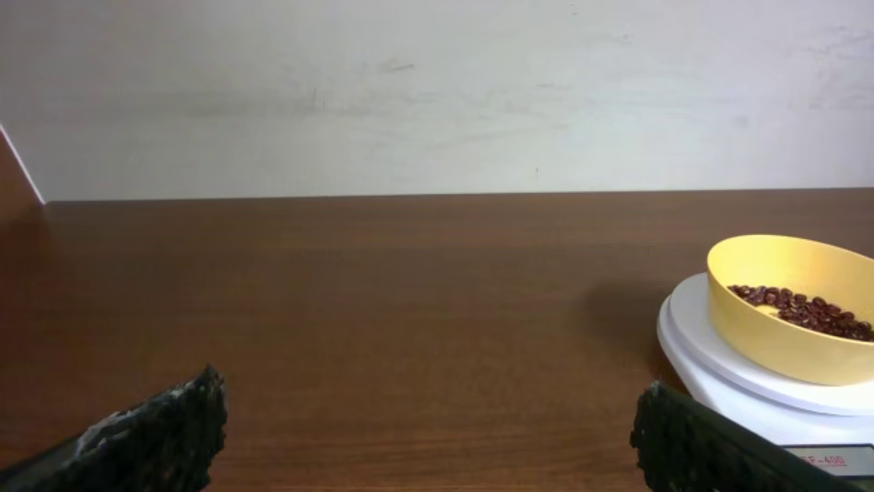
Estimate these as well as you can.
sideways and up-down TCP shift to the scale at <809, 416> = right by 22 centimetres; down by 13 centimetres
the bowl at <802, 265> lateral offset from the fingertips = right by 27 centimetres
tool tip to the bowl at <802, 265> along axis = 21 centimetres
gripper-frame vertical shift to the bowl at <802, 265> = down by 8 centimetres
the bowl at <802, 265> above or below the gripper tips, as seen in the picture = above
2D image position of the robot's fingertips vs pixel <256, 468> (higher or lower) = higher
